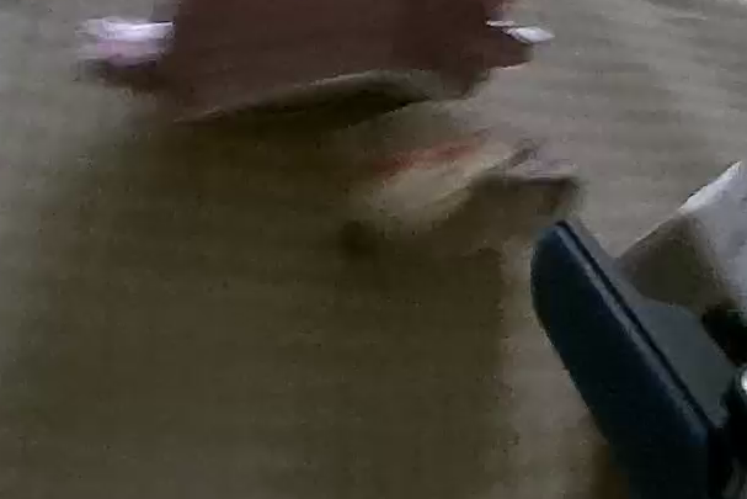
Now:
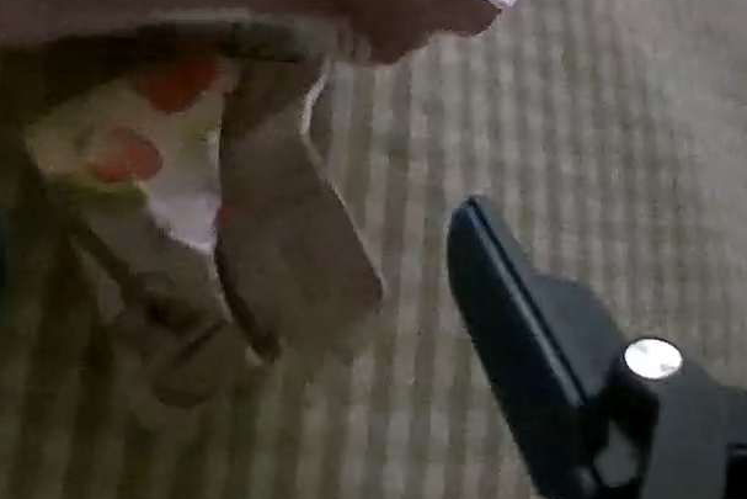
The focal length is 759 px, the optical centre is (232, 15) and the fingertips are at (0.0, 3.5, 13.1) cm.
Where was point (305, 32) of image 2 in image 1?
[409, 82]
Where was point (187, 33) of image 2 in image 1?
[334, 91]
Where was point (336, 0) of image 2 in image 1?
[426, 58]
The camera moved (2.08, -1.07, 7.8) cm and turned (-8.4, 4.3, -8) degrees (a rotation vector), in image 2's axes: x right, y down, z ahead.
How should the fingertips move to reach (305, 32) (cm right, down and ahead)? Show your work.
Match in image 1: (409, 82)
Lens distortion: small
Without the rotation = (409, 82) rotated by (8.4, -4.3, 8) degrees = (346, -10)
Shift in y = -10 - 32 = -42 px
Pixels from centre = -10 - 15 = -25 px
Depth = (focal length * move down - pixels from centre * move ahead) / shift = (759 * (-1.07) - (-25) * 7.8) / (-42) = (-812.13 - (-195)) / (-42) = -617.13 / (-42) = 14.7 cm
Right of the camera = (x - centre x) * depth / focal length = (305 - 232) * 14.7 / 759 = 1.4 cm
Down from the camera = (y - centre y) * depth / focal length = (32 - 15) * 14.7 / 759 = 0.3 cm
From the fingertips = (right, down, depth) - fingertips = (1.4, 0.3, 14.7) - (0.0, 3.5, 13.1) = (1.4, -3.2, 1.6) cm
Between the fingers? no
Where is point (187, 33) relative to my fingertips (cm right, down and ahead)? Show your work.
Match in image 1: (334, 91)
Lens distortion: small
Without the rotation = (334, 91) rotated by (8.4, -4.3, 8) degrees = (273, -11)
Shift in x = 273 - 187 = 86 px
Pixels from centre = 273 - 232 = 41 px
Depth = (focal length * move right - pixels from centre * move ahead) / shift = (759 * 2.08 - 41 * 7.8) / 86 = (1578.72 - 319.8) / 86 = 1258.92 / 86 = 14.6 cm
Right of the camera = (x - centre x) * depth / focal length = (187 - 232) * 14.6 / 759 = -0.9 cm
Down from the camera = (y - centre y) * depth / focal length = (33 - 15) * 14.6 / 759 = 0.3 cm
From the fingertips = (right, down, depth) - fingertips = (-0.9, 0.3, 14.6) - (0.0, 3.5, 13.1) = (-0.9, -3.2, 1.5) cm
Between the fingers? no
